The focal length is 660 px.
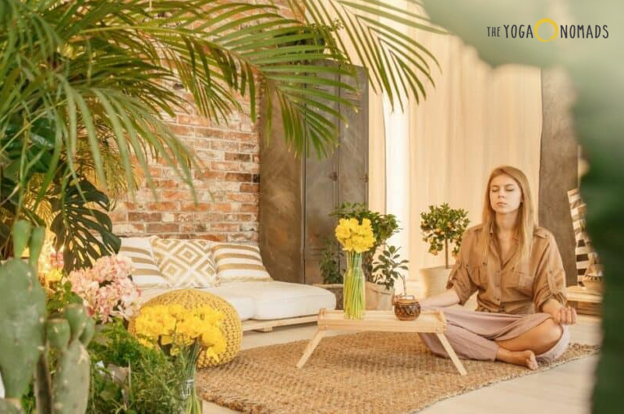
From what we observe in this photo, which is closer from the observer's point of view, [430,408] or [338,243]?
[430,408]

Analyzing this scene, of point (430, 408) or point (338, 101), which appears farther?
point (430, 408)

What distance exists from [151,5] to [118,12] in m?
0.07

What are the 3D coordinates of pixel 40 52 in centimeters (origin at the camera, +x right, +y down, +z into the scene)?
(-40, -23, 98)

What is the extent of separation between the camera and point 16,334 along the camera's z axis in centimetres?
60

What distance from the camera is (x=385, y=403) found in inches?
105

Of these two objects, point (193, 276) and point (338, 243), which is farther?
point (338, 243)

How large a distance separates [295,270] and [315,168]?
0.86m

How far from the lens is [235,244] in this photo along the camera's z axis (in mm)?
5176

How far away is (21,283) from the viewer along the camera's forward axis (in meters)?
0.61

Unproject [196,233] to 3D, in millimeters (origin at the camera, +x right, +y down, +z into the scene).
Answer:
(-947, 220, 5371)

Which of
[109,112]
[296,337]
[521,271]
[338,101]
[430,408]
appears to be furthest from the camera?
[296,337]

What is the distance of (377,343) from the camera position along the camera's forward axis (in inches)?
158

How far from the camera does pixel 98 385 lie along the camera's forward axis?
1.41 metres

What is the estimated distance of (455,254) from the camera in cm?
510

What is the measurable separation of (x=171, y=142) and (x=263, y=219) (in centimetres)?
474

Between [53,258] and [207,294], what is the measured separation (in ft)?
2.89

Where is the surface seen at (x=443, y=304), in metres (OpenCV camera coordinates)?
(0.70, 0.52, 3.51)

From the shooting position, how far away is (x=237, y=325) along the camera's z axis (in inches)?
135

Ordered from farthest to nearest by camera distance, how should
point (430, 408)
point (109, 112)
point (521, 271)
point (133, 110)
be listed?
point (521, 271)
point (430, 408)
point (133, 110)
point (109, 112)

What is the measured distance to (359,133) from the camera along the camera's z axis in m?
5.71

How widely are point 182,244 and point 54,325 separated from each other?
13.8 feet

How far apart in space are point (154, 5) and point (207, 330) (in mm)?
793
